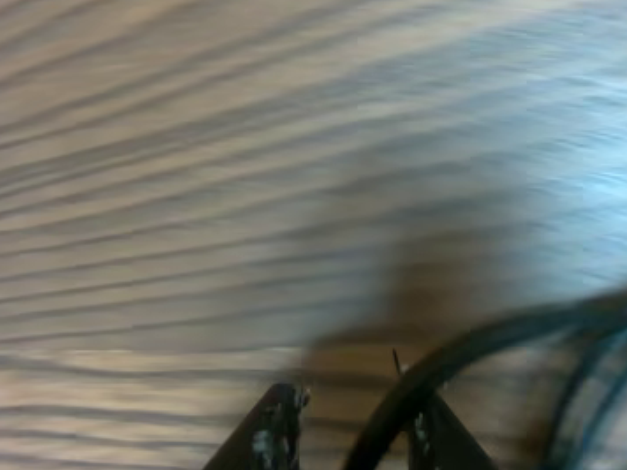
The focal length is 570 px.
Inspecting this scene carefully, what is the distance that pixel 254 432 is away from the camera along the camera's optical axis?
7.6 cm

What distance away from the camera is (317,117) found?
5.03 inches

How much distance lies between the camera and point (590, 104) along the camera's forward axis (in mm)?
111

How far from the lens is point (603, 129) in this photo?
0.110 meters

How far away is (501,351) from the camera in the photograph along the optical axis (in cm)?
11.4

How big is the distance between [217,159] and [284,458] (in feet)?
0.232

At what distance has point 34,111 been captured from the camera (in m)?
0.149

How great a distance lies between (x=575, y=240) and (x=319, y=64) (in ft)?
0.219

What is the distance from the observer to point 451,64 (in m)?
0.120

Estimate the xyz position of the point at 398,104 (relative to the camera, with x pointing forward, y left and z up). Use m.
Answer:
(0.123, -0.019, 0.028)

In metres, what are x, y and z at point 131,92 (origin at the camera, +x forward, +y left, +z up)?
(0.141, 0.044, 0.035)

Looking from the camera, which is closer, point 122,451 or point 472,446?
point 472,446

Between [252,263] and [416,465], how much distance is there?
61 mm

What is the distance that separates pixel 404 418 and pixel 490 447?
18 mm

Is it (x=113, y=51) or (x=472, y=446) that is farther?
(x=113, y=51)

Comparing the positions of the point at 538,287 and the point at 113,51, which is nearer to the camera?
the point at 538,287

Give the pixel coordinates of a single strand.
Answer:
[365, 435]

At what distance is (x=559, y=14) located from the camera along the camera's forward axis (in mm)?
114
